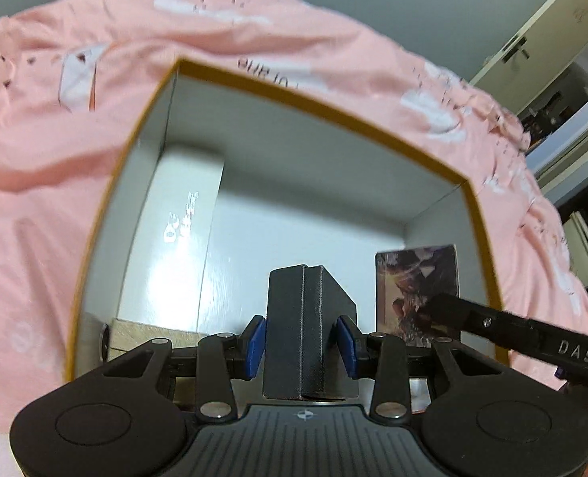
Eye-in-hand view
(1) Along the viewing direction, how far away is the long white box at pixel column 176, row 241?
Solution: Its depth is about 0.191 metres.
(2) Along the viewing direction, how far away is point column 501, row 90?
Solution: Its depth is about 1.435 metres.
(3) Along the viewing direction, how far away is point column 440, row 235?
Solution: Its depth is about 0.269 metres.
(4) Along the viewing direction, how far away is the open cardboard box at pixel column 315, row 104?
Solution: Its depth is about 0.189 metres.
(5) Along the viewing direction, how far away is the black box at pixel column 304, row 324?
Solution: Its depth is about 0.128 metres.
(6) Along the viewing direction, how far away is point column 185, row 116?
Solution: Its depth is about 0.187 metres.
